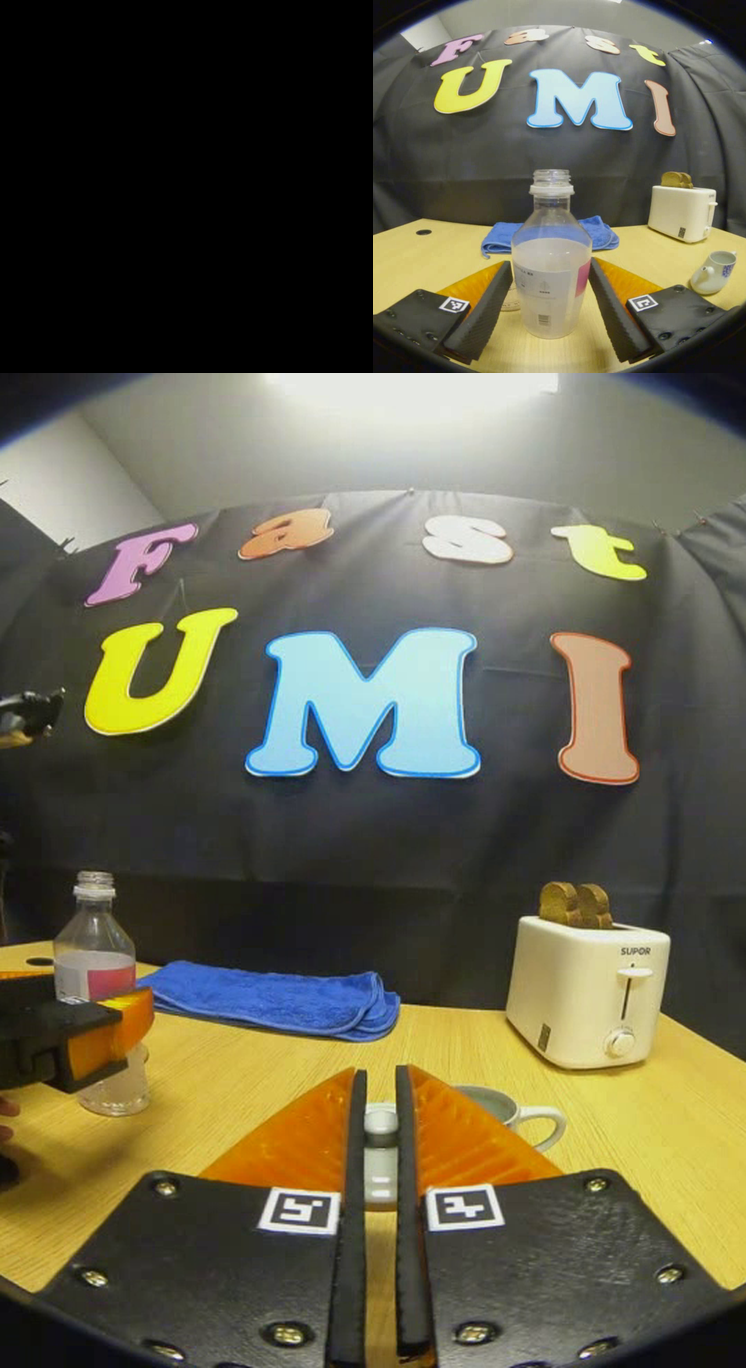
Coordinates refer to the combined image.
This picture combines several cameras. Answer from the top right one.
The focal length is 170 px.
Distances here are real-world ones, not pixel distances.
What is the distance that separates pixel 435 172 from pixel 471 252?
387 millimetres

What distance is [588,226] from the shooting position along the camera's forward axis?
489 mm

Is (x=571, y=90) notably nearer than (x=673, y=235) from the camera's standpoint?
No

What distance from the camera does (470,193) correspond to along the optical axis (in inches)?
20.14

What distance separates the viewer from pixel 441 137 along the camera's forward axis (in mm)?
486

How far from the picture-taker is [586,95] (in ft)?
1.735

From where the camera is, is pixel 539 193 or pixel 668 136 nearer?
pixel 539 193

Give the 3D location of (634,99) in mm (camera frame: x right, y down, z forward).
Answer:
(317, -409, 547)

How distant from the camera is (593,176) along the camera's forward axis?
1.790ft

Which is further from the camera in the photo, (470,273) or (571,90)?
(571,90)

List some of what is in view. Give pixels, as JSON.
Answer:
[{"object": "clear coaster", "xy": [511, 301]}, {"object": "water bottle", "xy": [551, 269]}, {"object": "table", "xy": [384, 258]}, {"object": "teapot", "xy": [712, 272]}]

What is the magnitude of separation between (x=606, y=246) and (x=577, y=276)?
1.011ft

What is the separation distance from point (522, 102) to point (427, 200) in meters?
0.566

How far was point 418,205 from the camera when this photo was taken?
495 millimetres

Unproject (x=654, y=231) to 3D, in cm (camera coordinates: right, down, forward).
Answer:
(33.2, 17.3, 48.9)

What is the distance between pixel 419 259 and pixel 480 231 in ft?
0.804

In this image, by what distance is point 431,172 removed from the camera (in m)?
0.489

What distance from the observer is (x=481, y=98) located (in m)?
0.497
